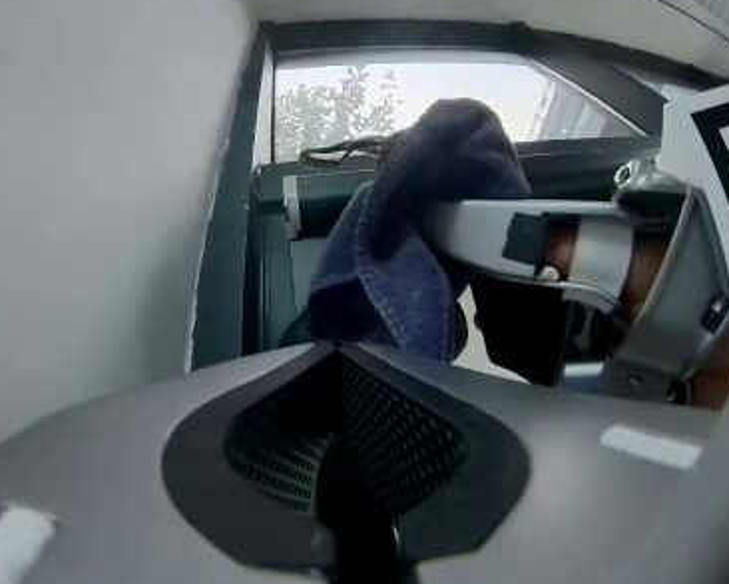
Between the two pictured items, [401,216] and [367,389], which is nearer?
[367,389]

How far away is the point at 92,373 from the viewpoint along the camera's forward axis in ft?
0.298

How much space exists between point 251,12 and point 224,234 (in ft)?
2.440

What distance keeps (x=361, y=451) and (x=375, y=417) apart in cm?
2.1

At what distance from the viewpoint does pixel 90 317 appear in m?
0.092

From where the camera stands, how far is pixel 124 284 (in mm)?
115

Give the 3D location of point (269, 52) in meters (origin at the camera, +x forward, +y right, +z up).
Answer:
(0.566, -0.231, 0.584)

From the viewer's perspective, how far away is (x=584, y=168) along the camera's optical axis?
10.38 inches

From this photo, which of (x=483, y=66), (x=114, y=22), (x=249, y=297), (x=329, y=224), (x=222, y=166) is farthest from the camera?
(x=483, y=66)

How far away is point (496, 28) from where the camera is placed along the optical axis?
79.8 cm

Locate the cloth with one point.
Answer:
[405,236]

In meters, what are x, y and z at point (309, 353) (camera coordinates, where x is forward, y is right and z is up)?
(0.106, -0.018, -0.022)

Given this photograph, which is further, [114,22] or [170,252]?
[170,252]

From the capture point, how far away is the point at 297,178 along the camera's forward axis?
0.222m

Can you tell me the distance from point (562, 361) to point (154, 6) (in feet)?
0.973

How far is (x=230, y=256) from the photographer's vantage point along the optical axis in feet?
0.661

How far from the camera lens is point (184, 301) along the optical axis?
17.4 centimetres

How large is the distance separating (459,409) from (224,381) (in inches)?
2.48
